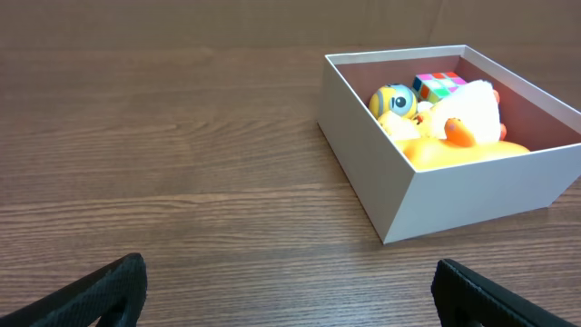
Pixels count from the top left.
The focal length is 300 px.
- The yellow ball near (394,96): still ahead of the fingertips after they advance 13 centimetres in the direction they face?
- Yes
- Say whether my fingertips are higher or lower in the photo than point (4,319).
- Higher
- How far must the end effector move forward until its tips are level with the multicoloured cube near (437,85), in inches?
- 11.5 inches
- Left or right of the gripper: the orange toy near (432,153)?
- Right
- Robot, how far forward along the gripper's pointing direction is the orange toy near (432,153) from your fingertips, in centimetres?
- 16.7 centimetres
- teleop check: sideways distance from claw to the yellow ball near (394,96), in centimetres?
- Right: 12.0 centimetres
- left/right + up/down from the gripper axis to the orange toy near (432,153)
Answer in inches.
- Right: 4.9 inches, then down: 1.3 inches
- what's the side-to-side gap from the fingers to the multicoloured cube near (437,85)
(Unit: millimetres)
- Right: 177 millimetres
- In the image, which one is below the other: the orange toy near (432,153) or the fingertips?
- The fingertips
